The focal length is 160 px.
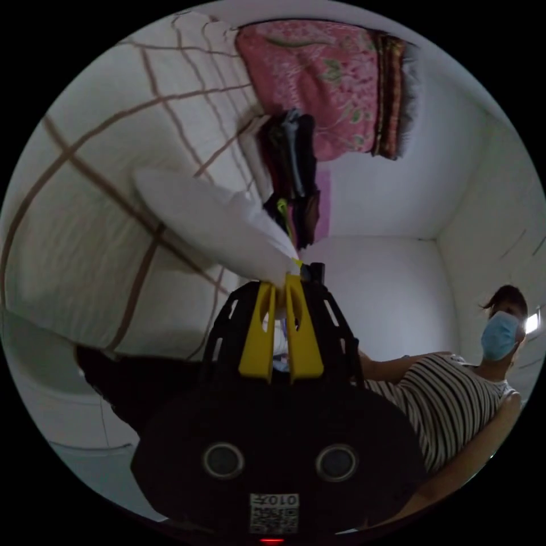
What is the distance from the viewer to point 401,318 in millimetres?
1710

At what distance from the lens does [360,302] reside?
1.97m

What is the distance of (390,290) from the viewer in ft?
6.28

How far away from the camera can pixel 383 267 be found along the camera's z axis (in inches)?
82.38

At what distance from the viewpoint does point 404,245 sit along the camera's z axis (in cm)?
213.6

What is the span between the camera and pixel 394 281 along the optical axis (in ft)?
6.39

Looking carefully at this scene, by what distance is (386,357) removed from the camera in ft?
5.14

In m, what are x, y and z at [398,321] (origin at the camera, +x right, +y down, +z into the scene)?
(1.628, 0.561, 1.705)

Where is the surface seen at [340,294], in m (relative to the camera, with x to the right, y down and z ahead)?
(0.899, 0.218, 2.101)

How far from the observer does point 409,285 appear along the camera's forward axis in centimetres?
184.5

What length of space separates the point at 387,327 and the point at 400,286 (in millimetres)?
642

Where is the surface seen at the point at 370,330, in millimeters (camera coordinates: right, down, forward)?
(1209, 651, 1778)

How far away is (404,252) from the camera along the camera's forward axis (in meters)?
2.08
